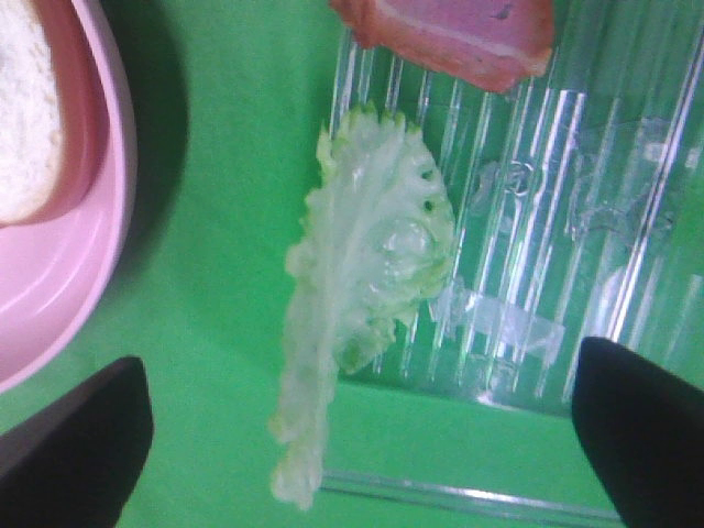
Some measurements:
Relative to where the hand is now, is the bread at pixel (50, 131) left or right?
left

What's the depth to the lettuce, in meters? Leave out the unit.
0.196

Based on the wrist camera, what up or down move of the end effector aligns it with the bread at pixel (50, 131), in meters? Leave out the unit. Count down as positive.
-0.043

Work out how far left or right the lettuce is from the claw. [meters] Leave out the unit. Count left as positive.
-0.009

How much more forward travel do the fingers need to be level with the bread at pixel (50, 131), in meters? Leave out the unit.
0.076

